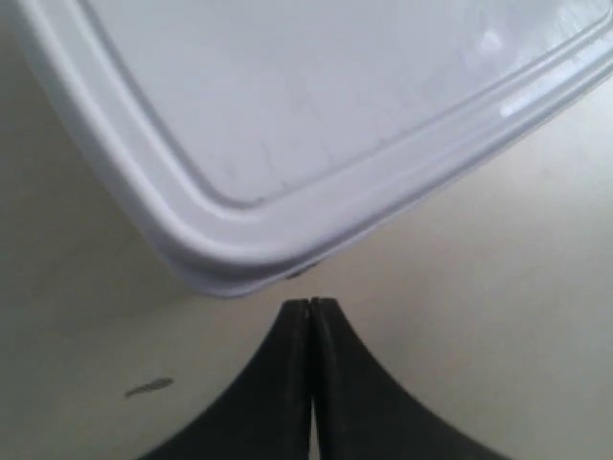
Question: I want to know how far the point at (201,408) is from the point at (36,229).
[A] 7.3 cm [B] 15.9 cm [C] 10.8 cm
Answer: A

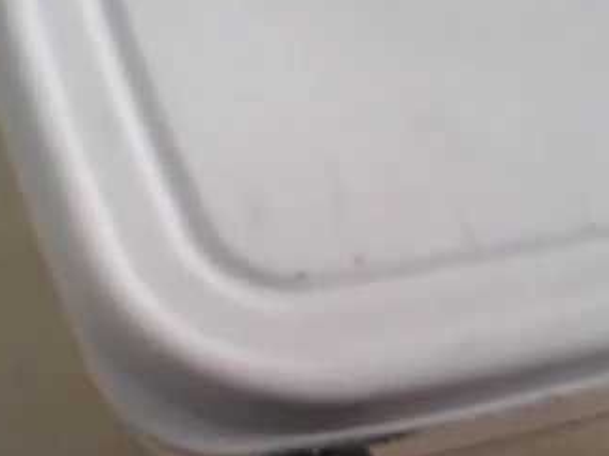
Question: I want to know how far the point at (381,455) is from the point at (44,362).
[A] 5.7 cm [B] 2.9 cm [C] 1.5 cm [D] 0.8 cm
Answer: A

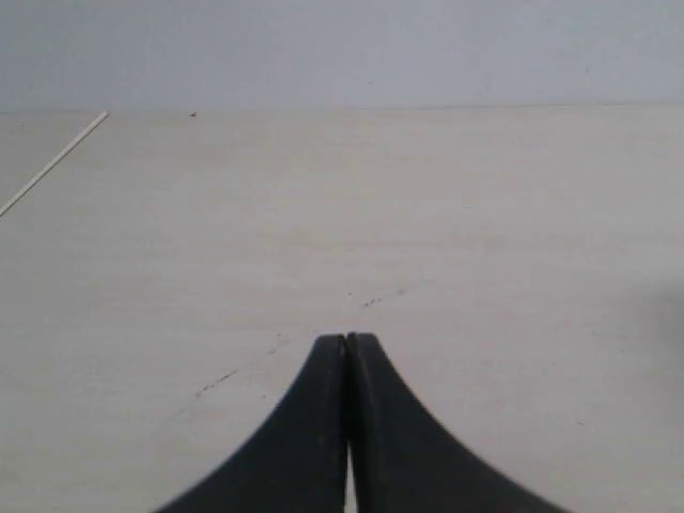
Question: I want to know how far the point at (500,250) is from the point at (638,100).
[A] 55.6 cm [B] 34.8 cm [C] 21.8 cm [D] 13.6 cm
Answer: B

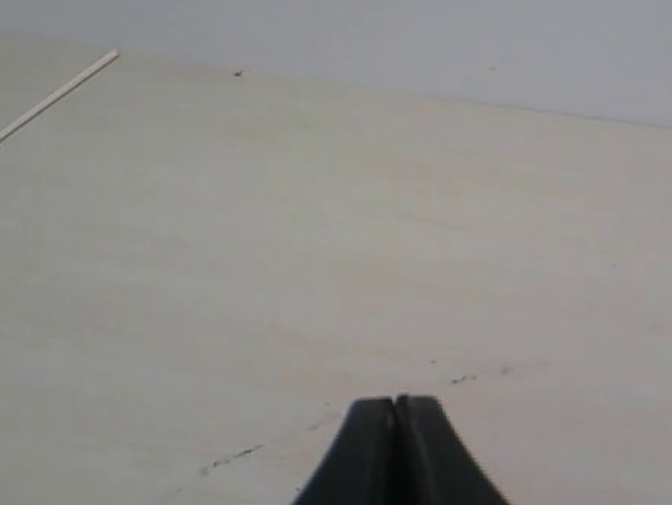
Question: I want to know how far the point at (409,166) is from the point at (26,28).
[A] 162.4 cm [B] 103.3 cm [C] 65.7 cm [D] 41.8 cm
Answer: D

